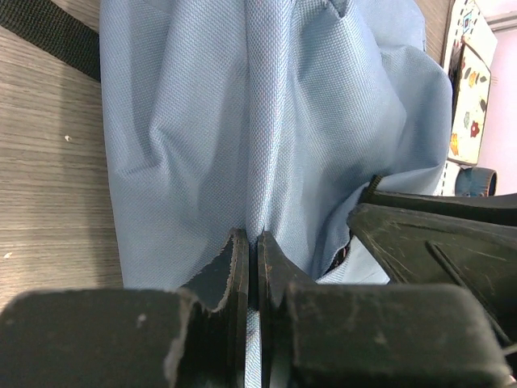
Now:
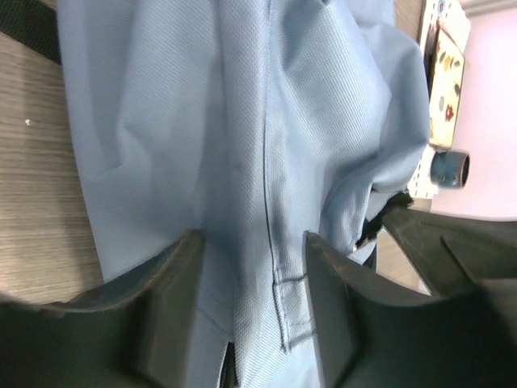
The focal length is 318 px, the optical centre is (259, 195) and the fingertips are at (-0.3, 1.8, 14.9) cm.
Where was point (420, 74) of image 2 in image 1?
[442, 99]
